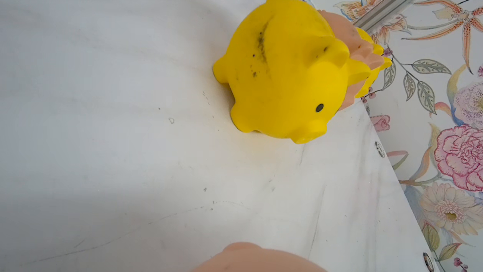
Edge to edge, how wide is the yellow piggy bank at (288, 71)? 104 millimetres
